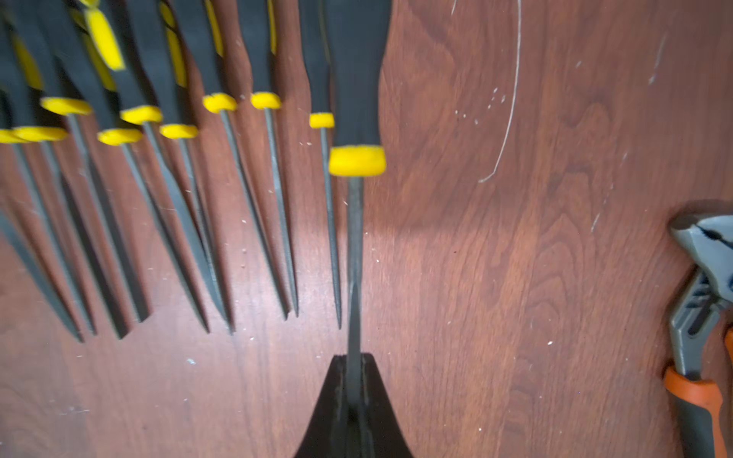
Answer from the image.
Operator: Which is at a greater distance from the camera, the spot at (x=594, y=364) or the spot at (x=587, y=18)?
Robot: spot at (x=594, y=364)
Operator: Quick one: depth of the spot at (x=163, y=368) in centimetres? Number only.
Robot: 17.3
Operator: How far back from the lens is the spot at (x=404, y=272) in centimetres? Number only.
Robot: 15.6
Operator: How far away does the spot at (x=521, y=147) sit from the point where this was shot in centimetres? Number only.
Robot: 14.0
